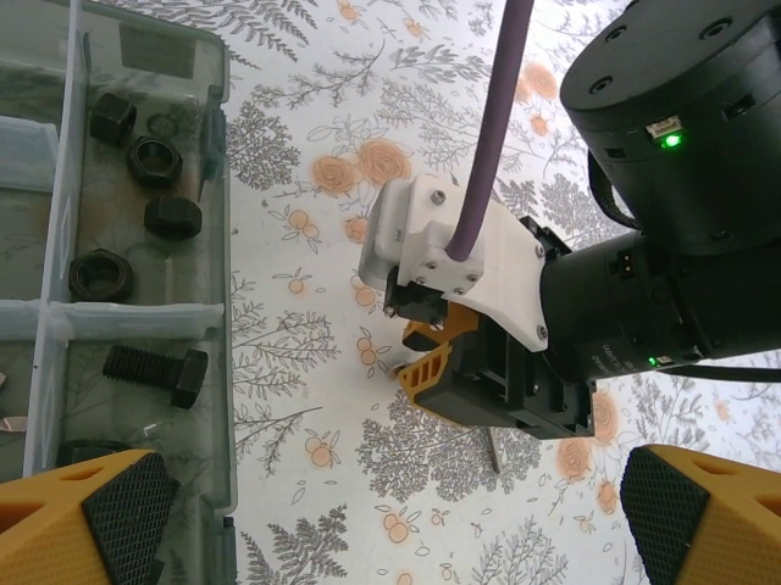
Select the object farther from the gripper's fingertips: the smoky-grey organizer box seen at [55, 384] or the hex nut seen at [155, 163].
(1) the hex nut (2) the smoky-grey organizer box
Answer:
1
Would the screw seen at [128, 365] need to travel left to come in line with the gripper, which stays still?
(1) No (2) Yes
Answer:
1
Vertically in the image, from the screw seen at [128, 365] to the hex nut seen at [155, 163]: up or down?
(1) up (2) down
Answer:
1
